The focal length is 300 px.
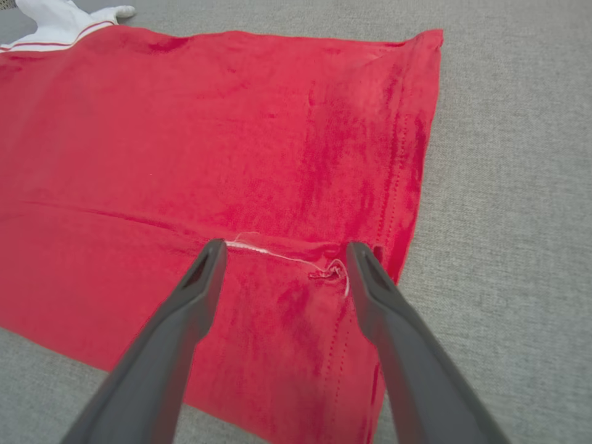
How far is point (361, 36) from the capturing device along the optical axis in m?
0.212

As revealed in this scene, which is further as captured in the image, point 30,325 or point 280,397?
point 30,325

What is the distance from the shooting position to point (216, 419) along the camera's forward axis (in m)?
0.128

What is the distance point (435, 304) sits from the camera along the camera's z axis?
0.135m

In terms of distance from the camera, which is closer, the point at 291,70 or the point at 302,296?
the point at 302,296

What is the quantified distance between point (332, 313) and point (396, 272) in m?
0.034

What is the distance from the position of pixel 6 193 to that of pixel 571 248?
324 millimetres

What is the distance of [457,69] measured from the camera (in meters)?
0.189

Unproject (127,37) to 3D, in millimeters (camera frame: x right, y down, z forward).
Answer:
(-135, -149, 230)

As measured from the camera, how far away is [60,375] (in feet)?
0.475

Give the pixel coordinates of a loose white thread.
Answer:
(282, 254)

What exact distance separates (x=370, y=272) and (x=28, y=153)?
0.813 ft

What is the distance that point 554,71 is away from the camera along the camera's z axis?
18.2cm

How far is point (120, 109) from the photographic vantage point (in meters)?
0.205

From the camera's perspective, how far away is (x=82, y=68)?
0.226 m

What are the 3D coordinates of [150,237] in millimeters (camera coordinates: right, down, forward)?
(-79, 8, 159)

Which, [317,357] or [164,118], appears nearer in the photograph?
[317,357]
